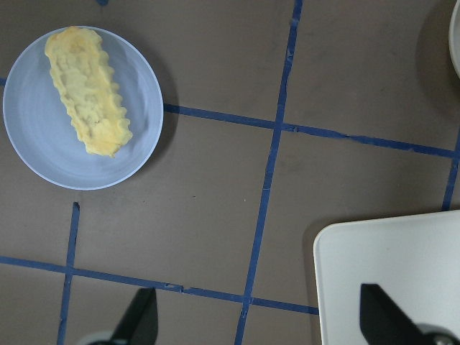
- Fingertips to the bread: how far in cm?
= 32.6
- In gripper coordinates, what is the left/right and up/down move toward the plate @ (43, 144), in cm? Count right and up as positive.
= [-25.7, 6.4]
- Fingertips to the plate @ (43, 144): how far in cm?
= 38.7
